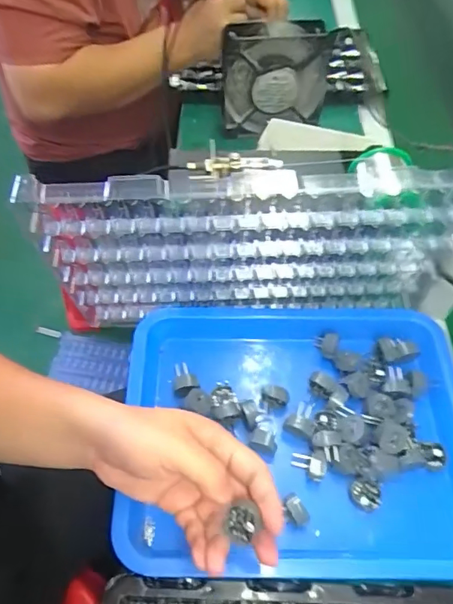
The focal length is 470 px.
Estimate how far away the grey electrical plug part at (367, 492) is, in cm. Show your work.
Edge pixels: (365, 479), (365, 511)
True size ~ 2.9 cm
Apparent size = 511 - 479 = 32 px
Distance = focal length * true size / apparent size = 470 * 2.9 / 32 = 42.6 cm
